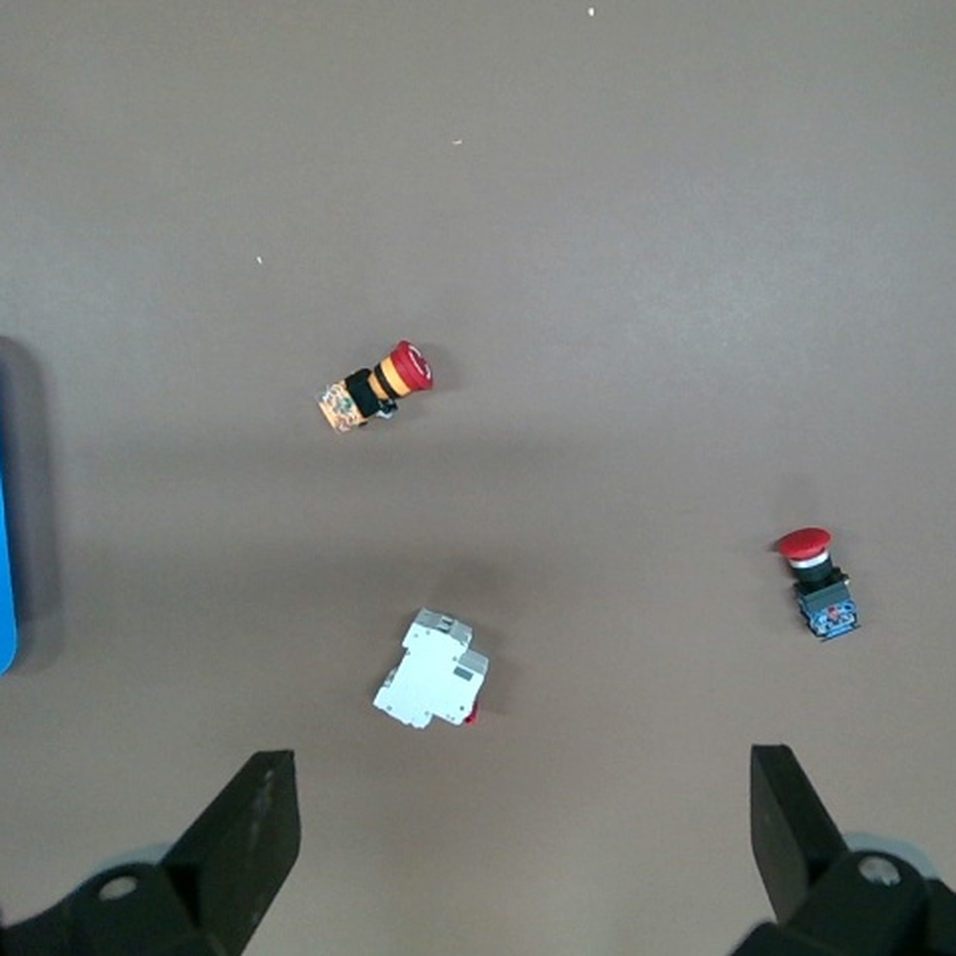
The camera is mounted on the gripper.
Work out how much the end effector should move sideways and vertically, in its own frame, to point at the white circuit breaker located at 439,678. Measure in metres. left by 0.085 metres, then down by 0.131 metres
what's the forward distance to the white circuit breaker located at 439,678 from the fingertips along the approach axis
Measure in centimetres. approximately 39.1 centimetres
